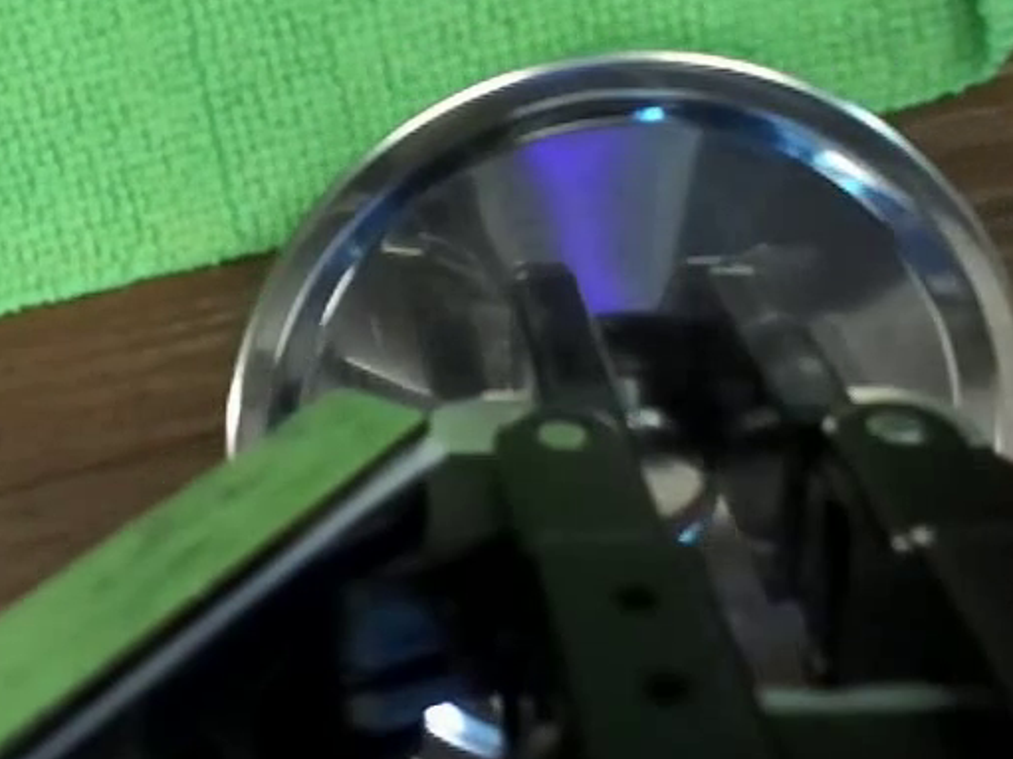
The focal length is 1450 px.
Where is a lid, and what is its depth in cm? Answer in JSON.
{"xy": [625, 167], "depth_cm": 17.3}
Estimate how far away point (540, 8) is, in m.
0.180
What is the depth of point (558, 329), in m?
0.156
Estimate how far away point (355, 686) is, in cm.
12.2
